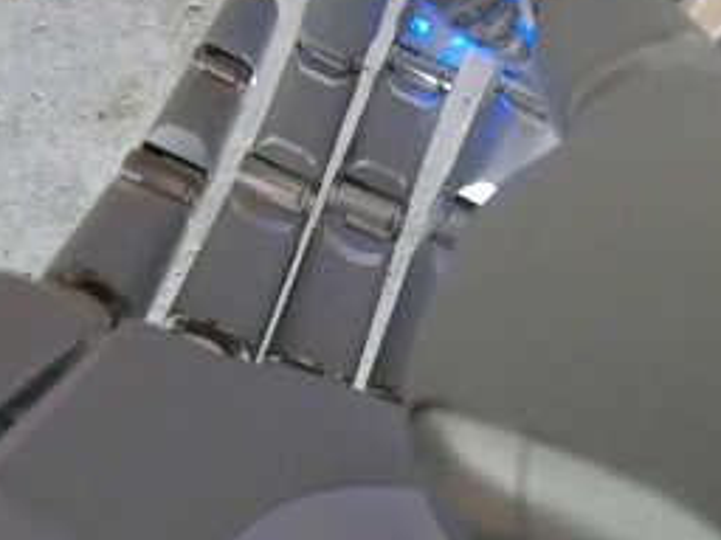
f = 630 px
Question: Let me check the distance from the spot at column 32, row 350 to the spot at column 322, row 490.
A: 2.2 cm B: 1.4 cm C: 0.9 cm D: 3.4 cm
Answer: D

Question: Say the depth of the spot at column 32, row 350.
A: 6.9 cm B: 30.1 cm C: 14.4 cm D: 63.0 cm
Answer: A

Question: Depth check: which is nearer the camera, the spot at column 4, row 113 or the spot at column 308, row 66?
A: the spot at column 4, row 113 B: the spot at column 308, row 66
Answer: B

